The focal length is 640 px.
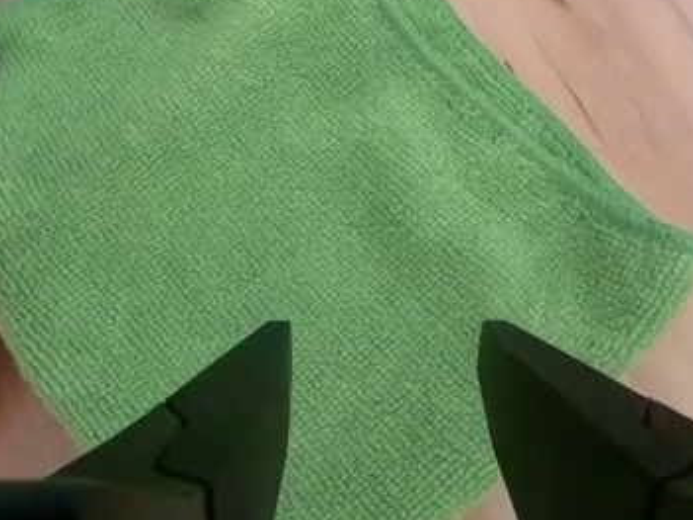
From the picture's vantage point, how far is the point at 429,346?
17.6cm

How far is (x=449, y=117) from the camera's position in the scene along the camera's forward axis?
0.192 m

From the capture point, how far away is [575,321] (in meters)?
0.176

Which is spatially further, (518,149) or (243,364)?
(518,149)

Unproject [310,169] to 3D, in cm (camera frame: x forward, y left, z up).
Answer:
(19.1, 1.1, 2.7)

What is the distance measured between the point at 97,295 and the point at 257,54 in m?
0.088

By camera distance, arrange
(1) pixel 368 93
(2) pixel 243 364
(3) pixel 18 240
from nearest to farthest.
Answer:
(2) pixel 243 364, (3) pixel 18 240, (1) pixel 368 93

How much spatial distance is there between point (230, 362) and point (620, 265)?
129mm

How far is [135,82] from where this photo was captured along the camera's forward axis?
192 mm

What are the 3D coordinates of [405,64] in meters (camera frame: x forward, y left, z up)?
(0.197, -0.018, 0.061)

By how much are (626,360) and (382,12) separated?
12.6 centimetres

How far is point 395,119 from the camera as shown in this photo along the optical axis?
0.193m

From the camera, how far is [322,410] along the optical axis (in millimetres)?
172

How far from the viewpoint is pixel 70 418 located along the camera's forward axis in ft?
0.544

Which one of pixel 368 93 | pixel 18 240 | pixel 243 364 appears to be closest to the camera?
pixel 243 364

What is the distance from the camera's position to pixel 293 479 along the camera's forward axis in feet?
0.549

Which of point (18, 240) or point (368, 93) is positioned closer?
point (18, 240)

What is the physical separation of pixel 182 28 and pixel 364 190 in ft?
0.256

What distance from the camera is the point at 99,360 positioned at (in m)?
0.171

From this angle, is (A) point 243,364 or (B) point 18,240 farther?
(B) point 18,240

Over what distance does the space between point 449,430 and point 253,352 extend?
3.71 inches

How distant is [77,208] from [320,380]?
8.4 centimetres

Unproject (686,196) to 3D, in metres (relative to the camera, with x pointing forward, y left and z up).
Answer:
(0.186, -0.098, 0.018)
